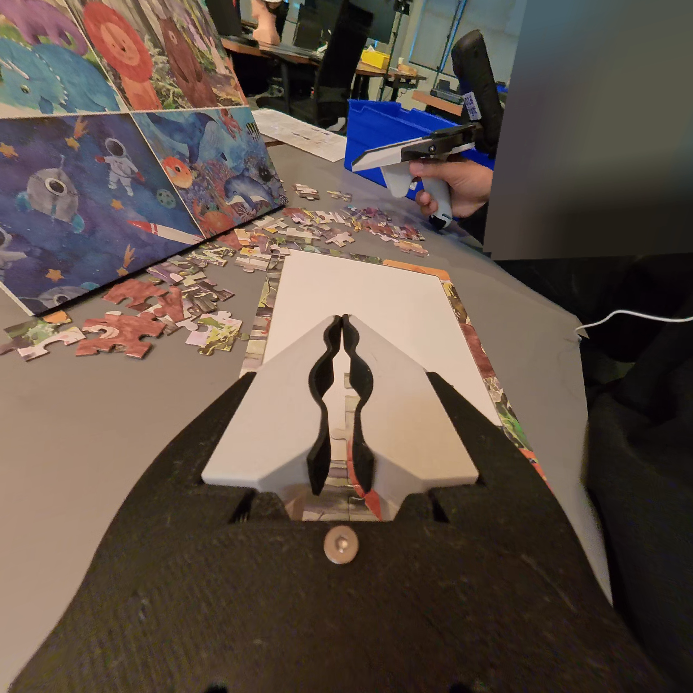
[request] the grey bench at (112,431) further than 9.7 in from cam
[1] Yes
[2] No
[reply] 2
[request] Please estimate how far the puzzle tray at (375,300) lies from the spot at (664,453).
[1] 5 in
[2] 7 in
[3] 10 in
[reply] 3
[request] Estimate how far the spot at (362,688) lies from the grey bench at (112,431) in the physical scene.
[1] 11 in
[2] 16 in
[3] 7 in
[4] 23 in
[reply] 3
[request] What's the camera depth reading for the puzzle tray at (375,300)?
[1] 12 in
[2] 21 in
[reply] 1
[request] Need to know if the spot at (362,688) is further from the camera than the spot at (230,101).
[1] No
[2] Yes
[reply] 1
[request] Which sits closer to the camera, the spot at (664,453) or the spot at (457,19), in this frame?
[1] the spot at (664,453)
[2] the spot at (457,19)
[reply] 1
